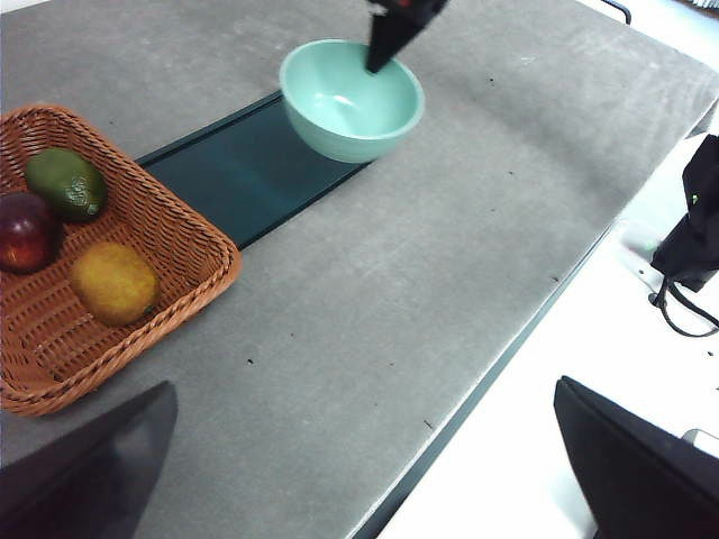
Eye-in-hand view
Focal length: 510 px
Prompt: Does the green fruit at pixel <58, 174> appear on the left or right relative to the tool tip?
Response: My answer: left.

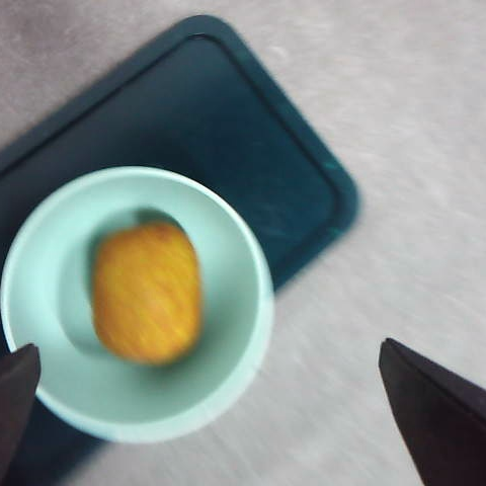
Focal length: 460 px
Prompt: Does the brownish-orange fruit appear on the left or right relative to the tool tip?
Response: My answer: left.

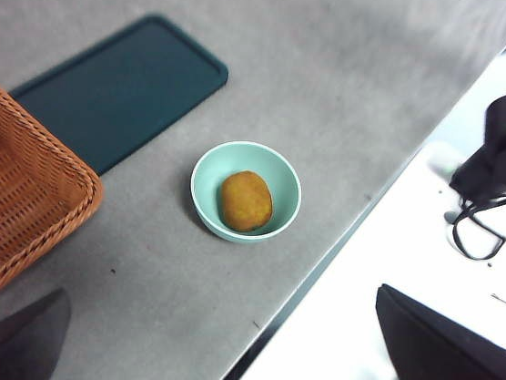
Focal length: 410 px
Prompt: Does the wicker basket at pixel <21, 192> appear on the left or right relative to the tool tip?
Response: My answer: left.

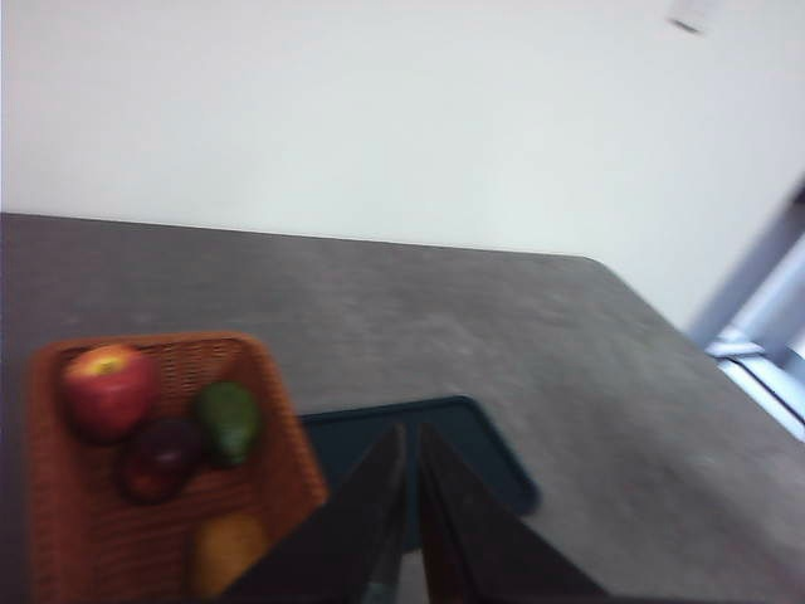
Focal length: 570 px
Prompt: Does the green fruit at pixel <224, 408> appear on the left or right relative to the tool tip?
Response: My answer: left.

